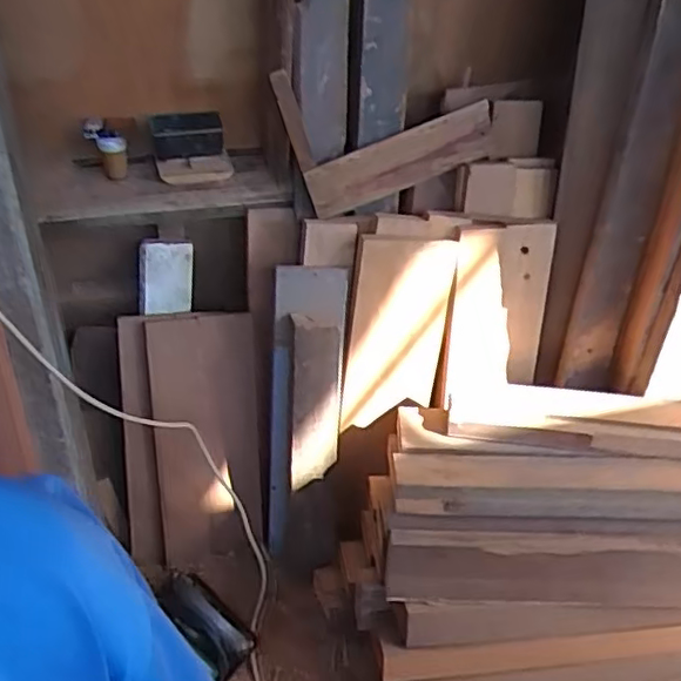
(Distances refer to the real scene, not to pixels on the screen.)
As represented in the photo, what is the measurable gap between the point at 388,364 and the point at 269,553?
20.47 inches

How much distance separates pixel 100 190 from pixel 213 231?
0.735 ft

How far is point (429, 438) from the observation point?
1.37 m

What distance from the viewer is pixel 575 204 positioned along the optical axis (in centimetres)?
146.5

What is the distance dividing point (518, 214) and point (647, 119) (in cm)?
30.6

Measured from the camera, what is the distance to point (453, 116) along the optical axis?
53.18 inches

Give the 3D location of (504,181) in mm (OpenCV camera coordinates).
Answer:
(337, -327, 1437)

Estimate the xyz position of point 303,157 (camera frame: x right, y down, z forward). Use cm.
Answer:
(-6.8, -33.6, 128.5)

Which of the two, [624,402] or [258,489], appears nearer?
[624,402]

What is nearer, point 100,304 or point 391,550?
point 391,550

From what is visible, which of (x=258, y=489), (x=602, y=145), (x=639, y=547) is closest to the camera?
(x=639, y=547)

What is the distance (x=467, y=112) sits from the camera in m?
1.36

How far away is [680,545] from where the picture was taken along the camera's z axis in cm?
122.8

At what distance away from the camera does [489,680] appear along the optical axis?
1272 mm

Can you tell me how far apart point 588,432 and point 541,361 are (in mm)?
213

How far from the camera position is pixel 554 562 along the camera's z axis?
4.011ft

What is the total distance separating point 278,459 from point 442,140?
0.76 metres

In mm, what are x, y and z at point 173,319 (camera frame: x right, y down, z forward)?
(-338, -42, 1412)

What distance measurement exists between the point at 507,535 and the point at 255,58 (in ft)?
3.10

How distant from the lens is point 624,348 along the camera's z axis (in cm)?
145.4

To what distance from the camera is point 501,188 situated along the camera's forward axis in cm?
144.7

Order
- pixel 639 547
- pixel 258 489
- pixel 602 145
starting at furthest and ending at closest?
pixel 258 489 → pixel 602 145 → pixel 639 547

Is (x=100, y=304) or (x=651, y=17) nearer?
(x=651, y=17)
